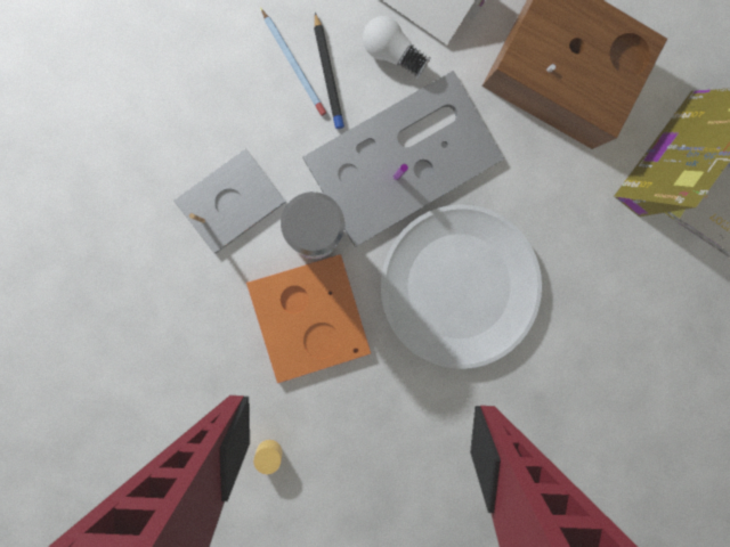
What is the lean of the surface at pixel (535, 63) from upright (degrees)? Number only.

90

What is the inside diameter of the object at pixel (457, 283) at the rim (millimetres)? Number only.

166

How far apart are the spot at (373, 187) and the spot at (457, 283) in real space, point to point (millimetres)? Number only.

138

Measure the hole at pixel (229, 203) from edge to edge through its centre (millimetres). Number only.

30

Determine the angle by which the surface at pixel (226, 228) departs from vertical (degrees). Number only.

90

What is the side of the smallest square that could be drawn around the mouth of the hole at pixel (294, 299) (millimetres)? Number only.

30

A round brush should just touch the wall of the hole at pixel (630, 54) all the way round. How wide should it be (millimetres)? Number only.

44

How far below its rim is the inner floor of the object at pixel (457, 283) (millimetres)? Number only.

11

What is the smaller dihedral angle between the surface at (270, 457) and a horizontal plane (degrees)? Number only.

1

